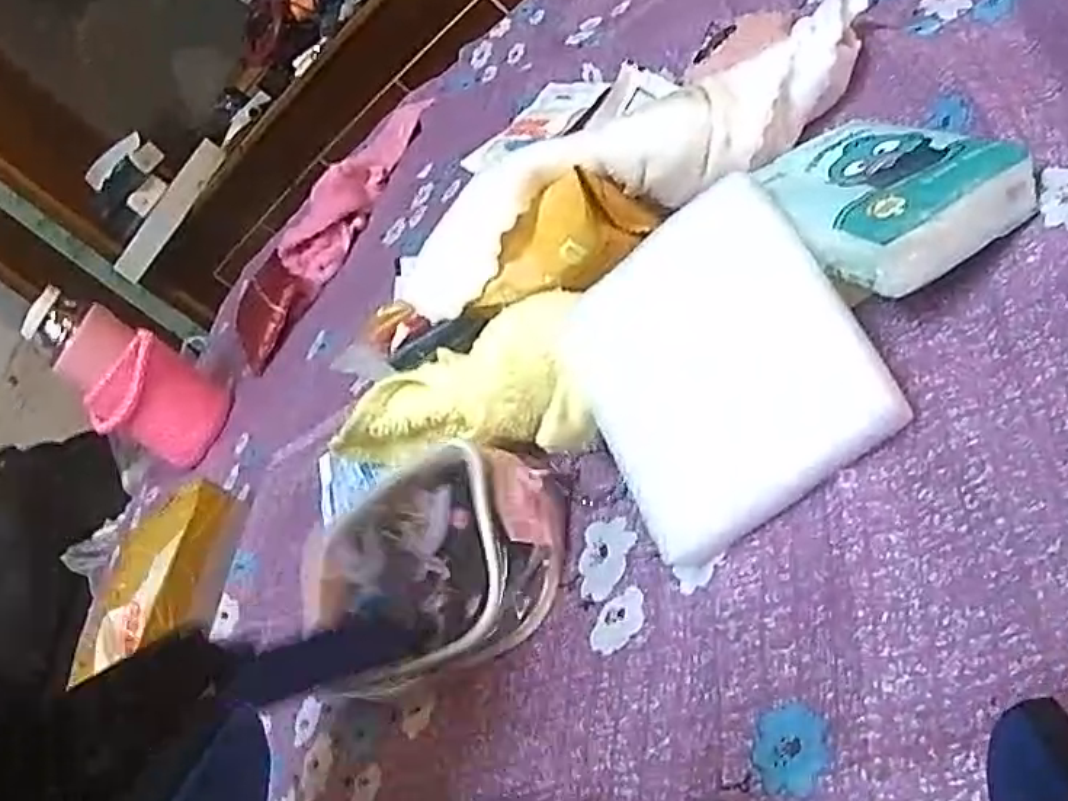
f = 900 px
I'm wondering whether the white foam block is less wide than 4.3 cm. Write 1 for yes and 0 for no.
0
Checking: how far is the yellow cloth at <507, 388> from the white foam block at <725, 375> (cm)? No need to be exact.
9
